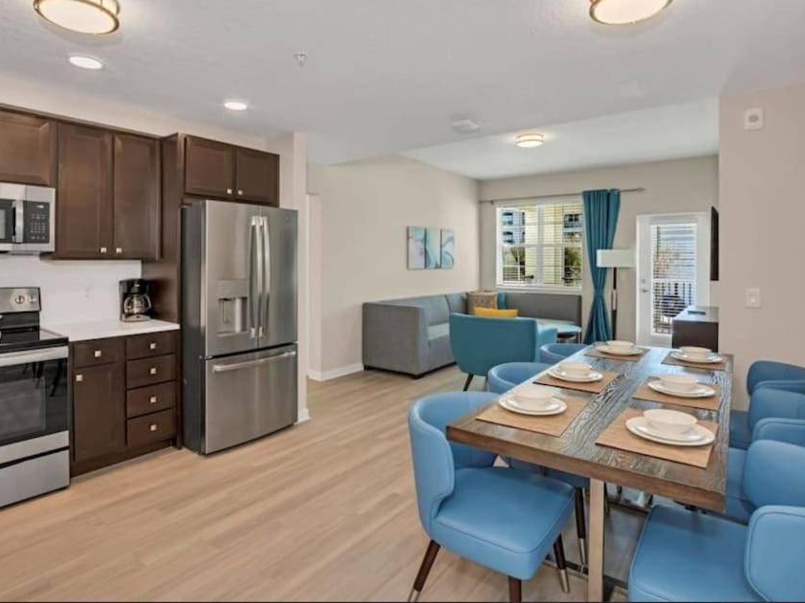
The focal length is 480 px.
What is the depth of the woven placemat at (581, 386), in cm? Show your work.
Edge pixels: (533, 381), (612, 382)
True size: about 36.7 cm
Size in pixels = sqrt((612 - 533)^2 + (382 - 381)^2) = 79 px
Distance from the camera = focal length * true size / size in pixels = 480 * 36.7 / 79 = 223.0 cm
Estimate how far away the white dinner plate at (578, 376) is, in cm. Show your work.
Edge pixels: (548, 374), (603, 377)
True size: about 26.2 cm
Size in pixels = sqrt((603 - 548)^2 + (377 - 374)^2) = 55 px
Distance from the camera = focal length * true size / size in pixels = 480 * 26.2 / 55 = 228.7 cm
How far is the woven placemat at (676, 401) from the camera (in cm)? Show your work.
Edge pixels: (635, 391), (719, 401)
True size: about 35.4 cm
Size in pixels = sqrt((719 - 635)^2 + (401 - 391)^2) = 85 px
Distance from the camera = focal length * true size / size in pixels = 480 * 35.4 / 85 = 199.9 cm
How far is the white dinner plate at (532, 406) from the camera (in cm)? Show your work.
Edge pixels: (497, 402), (566, 406)
True size: about 26.6 cm
Size in pixels = sqrt((566 - 497)^2 + (406 - 402)^2) = 69 px
Distance from the camera = focal length * true size / size in pixels = 480 * 26.6 / 69 = 185.0 cm
